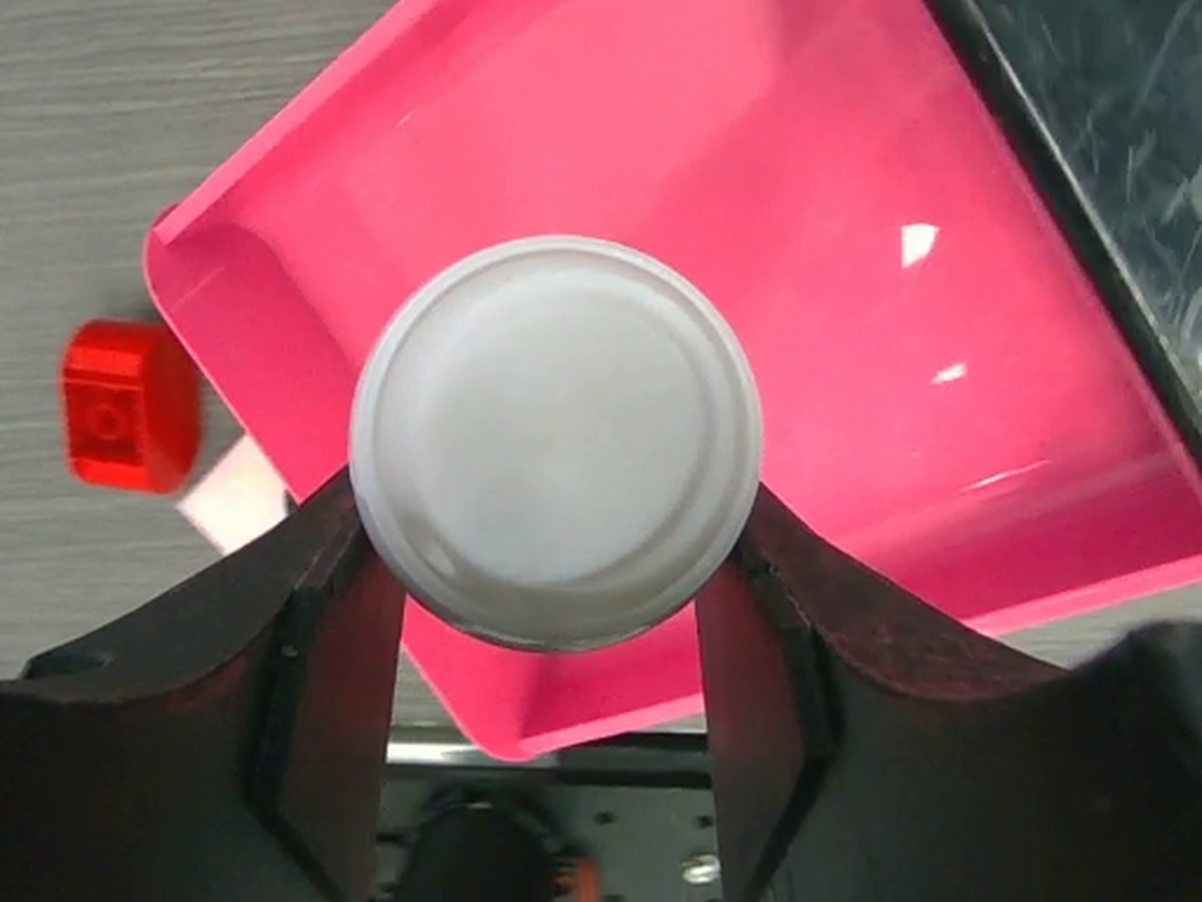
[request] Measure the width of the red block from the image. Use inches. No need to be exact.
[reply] 2 inches
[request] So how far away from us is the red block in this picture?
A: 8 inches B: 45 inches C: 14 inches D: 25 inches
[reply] C
